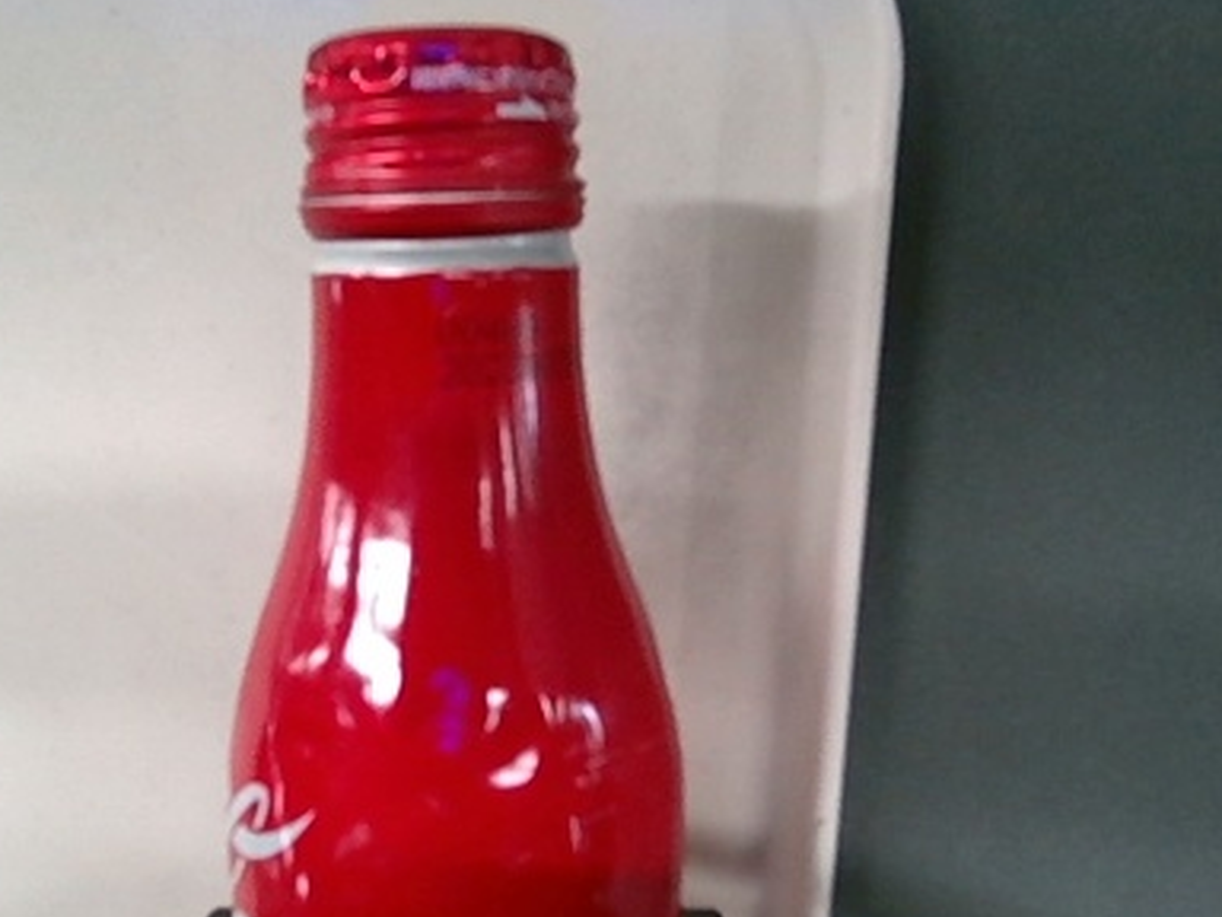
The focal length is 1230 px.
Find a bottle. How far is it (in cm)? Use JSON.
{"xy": [453, 756], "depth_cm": 11.8}
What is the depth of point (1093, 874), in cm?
18.6
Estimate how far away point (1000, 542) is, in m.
0.19
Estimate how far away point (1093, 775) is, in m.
0.19
